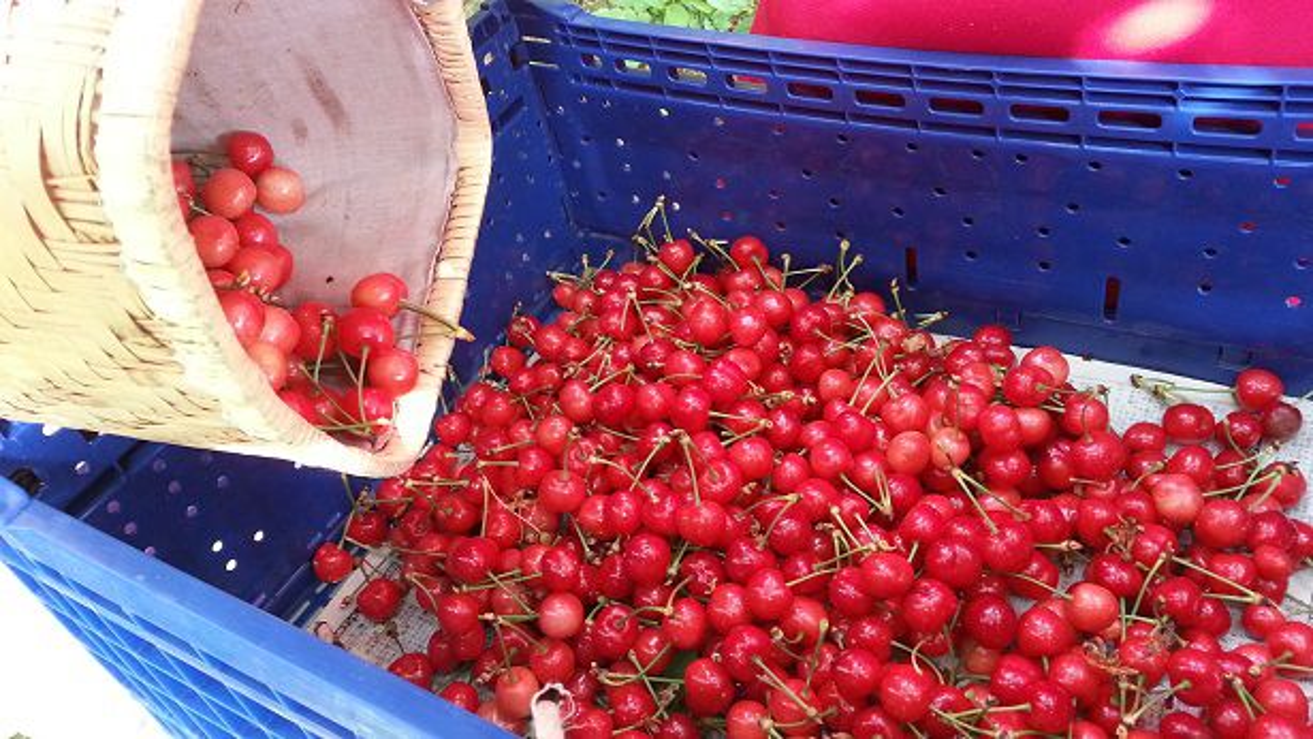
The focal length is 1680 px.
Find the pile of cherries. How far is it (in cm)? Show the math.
Position in the image: (302, 334)
Edge pixels: (197, 154), (385, 432)
Apparent span = √((385 − 197)² + (432 − 154)²) = 336 px
Physical span ≈ 11.5 cm
Distance from the camera = focal length × physical span ÷ apparent span = 1680 × 11.5 ÷ 336 = 57.5 cm
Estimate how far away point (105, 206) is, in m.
0.434
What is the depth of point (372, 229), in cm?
62.4
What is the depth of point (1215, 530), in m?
0.640
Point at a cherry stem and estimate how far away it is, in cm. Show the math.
Position in the image: (1220, 579)
Edge pixels: (1173, 558), (1262, 601)
Apparent span = √((1262 − 1173)² + (601 − 558)²) = 99 px
Physical span ≈ 3.7 cm
Distance from the camera = focal length × physical span ÷ apparent span = 1680 × 3.7 ÷ 99 = 62.8 cm
